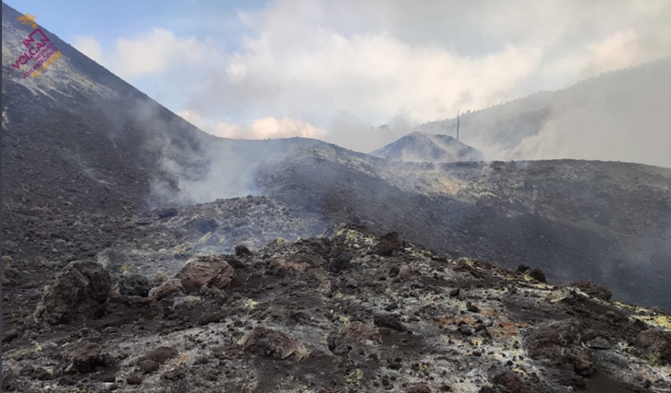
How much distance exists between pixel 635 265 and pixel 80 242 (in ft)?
107

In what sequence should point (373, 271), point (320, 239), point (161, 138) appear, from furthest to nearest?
point (161, 138), point (320, 239), point (373, 271)

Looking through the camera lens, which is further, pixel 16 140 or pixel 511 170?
pixel 511 170

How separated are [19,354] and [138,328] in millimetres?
1973

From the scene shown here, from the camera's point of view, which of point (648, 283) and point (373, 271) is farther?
point (648, 283)

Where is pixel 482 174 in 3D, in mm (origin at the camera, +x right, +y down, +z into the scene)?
(14248, -2144, 39219)

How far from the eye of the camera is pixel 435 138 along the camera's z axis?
203 ft

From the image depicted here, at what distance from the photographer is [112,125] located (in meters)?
30.0

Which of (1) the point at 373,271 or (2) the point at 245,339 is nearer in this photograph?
(2) the point at 245,339

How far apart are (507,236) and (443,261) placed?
18637 millimetres

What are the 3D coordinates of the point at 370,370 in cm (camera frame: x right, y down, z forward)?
(63, 308, 714)

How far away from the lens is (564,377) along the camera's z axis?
6816 mm

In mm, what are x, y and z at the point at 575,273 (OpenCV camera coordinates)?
(15681, 5037, 26328)

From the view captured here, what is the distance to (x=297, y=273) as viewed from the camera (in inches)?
484

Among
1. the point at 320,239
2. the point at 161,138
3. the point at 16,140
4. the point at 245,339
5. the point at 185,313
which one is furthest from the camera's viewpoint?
the point at 161,138

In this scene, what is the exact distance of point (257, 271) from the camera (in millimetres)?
12102

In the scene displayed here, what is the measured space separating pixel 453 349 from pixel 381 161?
2994cm

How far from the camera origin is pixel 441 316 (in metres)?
9.25

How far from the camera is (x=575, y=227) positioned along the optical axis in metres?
31.6

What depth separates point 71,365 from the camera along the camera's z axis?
657cm

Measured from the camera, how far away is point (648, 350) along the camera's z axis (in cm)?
738

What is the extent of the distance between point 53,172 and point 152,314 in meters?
16.7

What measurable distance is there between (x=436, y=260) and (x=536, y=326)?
4.53m
